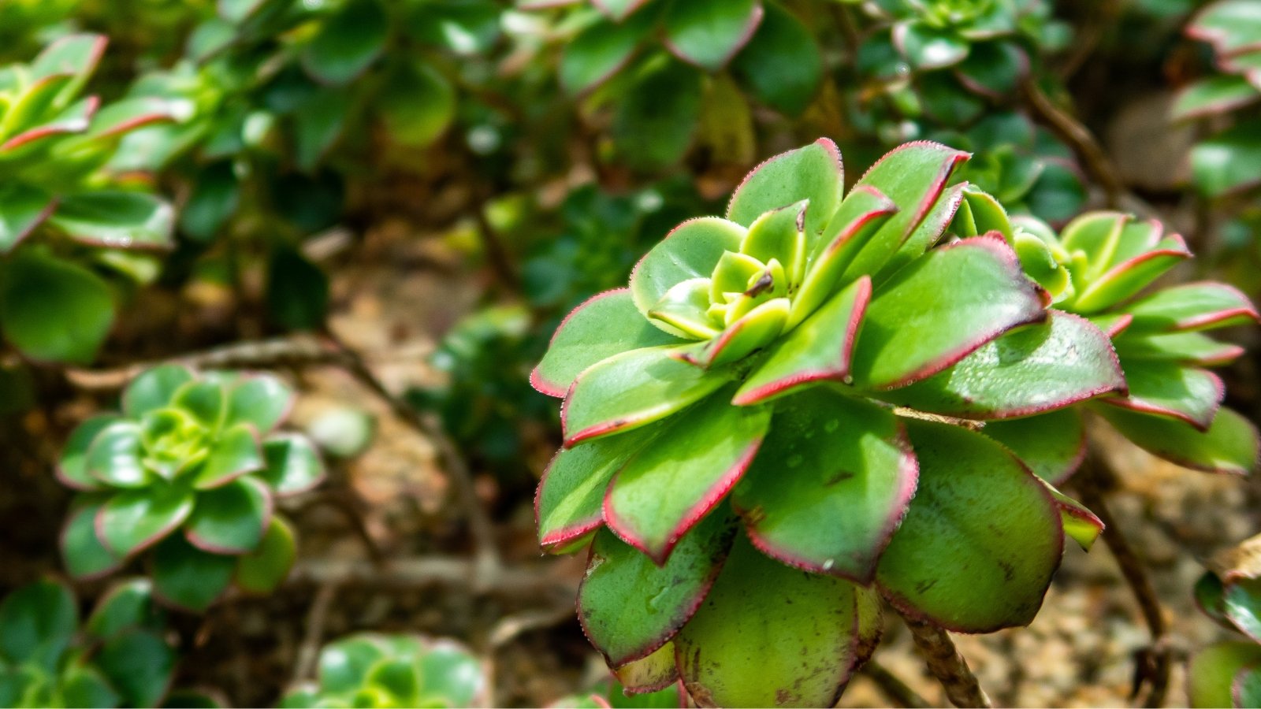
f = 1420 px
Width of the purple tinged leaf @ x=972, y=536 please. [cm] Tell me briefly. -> About 4.3 centimeters across.
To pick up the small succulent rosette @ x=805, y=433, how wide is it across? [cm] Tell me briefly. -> My estimate is 12.5 centimeters.
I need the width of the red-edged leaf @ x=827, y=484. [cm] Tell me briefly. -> 3.7 centimeters or so.
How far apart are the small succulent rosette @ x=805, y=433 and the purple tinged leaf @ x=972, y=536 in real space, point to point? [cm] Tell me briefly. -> ~4.2 centimeters
